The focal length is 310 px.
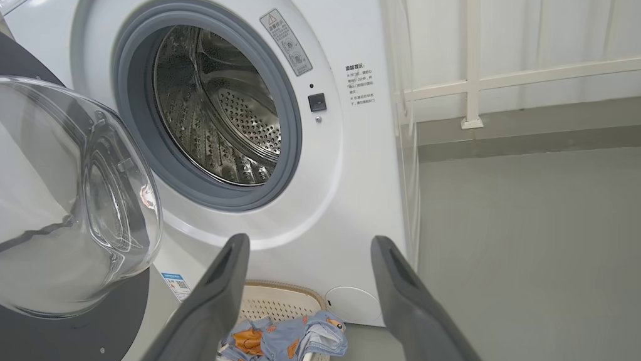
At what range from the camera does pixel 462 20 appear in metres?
1.037

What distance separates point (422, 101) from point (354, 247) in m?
0.874

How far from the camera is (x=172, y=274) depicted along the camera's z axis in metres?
0.666

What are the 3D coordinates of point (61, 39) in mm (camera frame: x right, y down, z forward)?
(-400, -220, 441)

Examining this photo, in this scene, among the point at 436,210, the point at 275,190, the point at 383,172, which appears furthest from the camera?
the point at 436,210

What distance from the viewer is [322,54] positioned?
14.35 inches

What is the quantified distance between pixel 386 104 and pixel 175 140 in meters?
0.405

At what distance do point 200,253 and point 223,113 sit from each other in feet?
1.198

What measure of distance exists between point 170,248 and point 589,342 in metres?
0.759

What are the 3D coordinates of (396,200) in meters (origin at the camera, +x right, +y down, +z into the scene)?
(0.101, 0.028, 0.416)

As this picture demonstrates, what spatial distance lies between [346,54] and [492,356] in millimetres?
515

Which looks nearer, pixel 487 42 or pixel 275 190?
pixel 275 190

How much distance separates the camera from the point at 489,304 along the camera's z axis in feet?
1.916

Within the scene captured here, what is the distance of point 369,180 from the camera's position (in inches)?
16.31

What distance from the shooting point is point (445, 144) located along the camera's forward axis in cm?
107.6

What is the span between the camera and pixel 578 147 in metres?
0.998

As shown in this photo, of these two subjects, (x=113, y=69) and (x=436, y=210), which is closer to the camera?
(x=113, y=69)

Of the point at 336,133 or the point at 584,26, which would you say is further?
the point at 584,26

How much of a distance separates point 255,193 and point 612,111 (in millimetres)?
1186

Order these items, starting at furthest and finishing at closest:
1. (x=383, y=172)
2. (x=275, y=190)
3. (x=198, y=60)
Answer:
(x=198, y=60) → (x=275, y=190) → (x=383, y=172)

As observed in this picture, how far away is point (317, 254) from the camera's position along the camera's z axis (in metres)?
0.513

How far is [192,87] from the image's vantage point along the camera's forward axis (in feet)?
2.348

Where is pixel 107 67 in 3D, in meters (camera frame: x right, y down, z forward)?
(-0.335, -0.179, 0.459)
